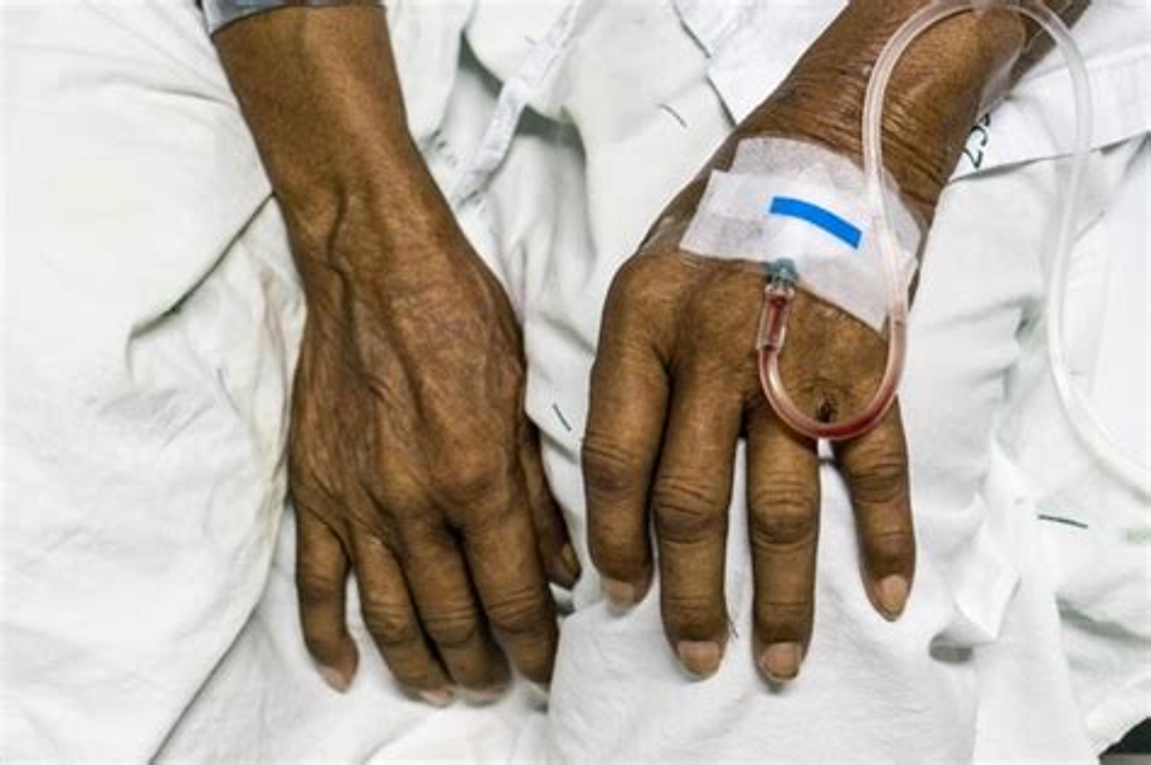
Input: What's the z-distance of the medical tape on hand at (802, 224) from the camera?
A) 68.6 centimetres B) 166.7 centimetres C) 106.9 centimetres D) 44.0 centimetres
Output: A
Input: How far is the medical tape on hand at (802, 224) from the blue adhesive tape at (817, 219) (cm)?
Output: 0.5 centimetres
